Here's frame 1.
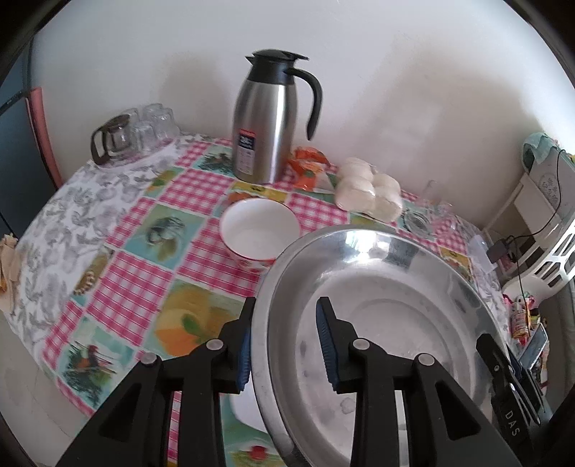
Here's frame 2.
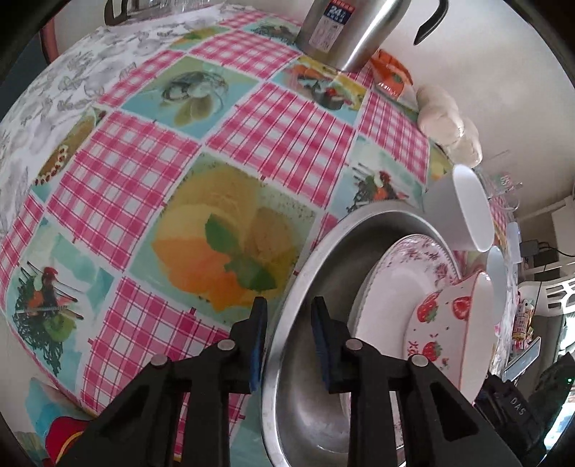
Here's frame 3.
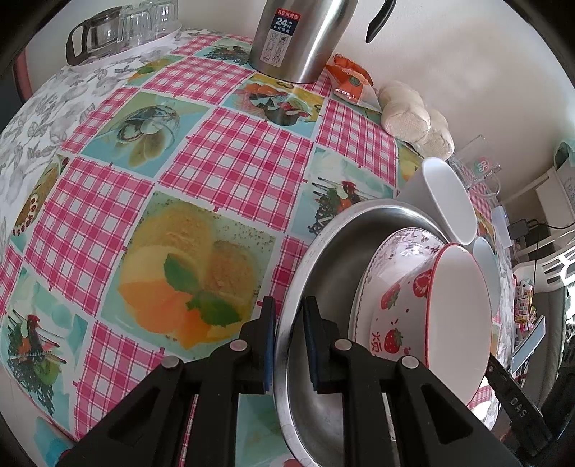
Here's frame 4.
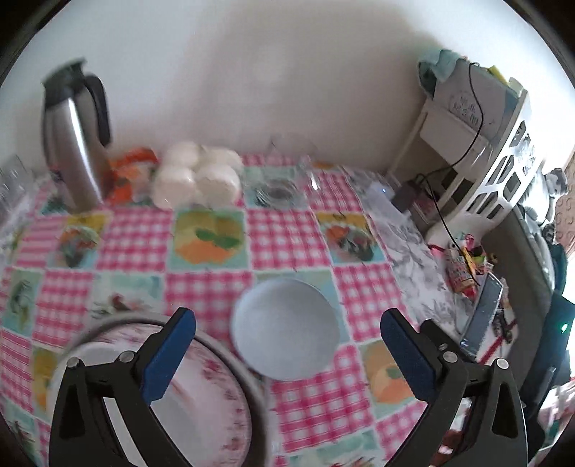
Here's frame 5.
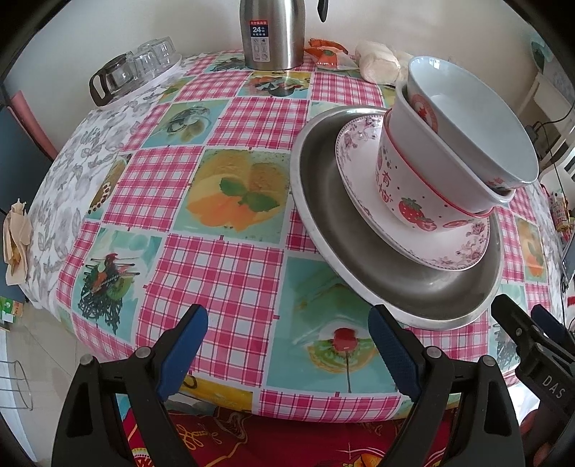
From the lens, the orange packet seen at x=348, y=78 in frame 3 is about 26 cm away.
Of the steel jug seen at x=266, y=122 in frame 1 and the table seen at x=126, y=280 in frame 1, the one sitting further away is the steel jug.
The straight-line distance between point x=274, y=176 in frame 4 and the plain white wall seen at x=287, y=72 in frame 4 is 25 cm.
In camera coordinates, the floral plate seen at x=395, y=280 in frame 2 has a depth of 16 cm.
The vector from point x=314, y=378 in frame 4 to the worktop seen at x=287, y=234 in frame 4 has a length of 22 cm.
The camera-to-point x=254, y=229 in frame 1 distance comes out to 36 cm.
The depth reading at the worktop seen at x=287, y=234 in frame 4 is 36 cm.
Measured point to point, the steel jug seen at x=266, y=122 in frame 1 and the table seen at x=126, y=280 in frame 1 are 36 cm apart.
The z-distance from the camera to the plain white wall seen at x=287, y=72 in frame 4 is 36 cm.
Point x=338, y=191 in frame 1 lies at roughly 42 cm from the camera.
